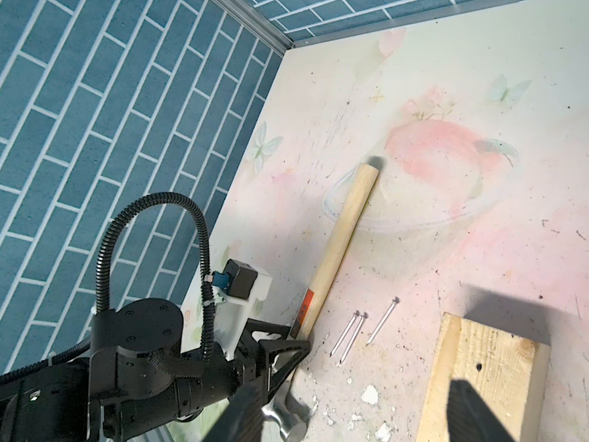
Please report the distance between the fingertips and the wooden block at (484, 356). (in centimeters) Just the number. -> 23.7
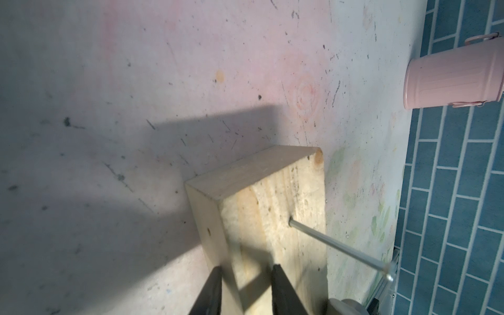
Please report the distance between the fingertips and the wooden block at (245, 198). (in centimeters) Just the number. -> 4.4
